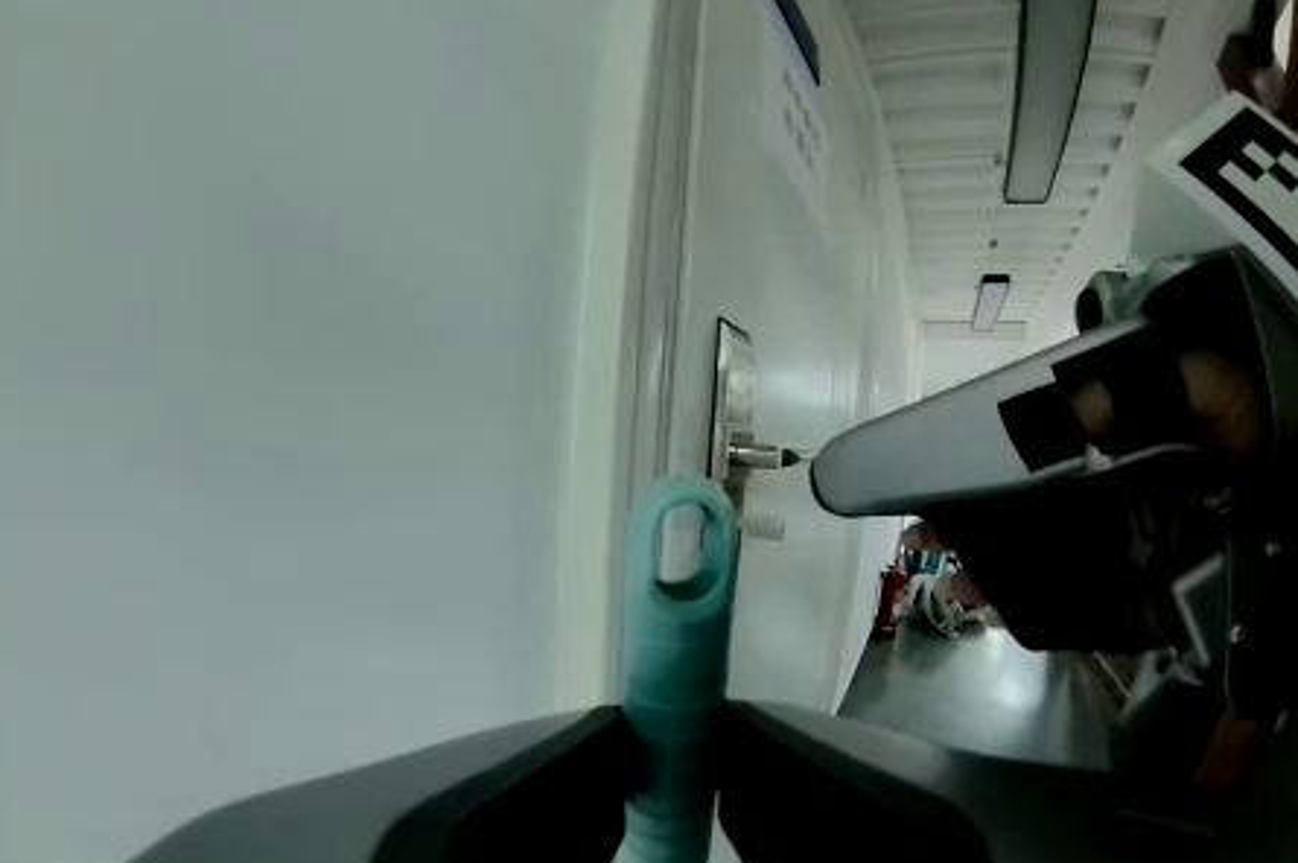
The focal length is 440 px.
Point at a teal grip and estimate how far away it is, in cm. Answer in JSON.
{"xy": [675, 625], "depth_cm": 9.4}
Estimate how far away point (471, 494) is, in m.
0.203
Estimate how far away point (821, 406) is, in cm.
72.6
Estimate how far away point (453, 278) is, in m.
0.179
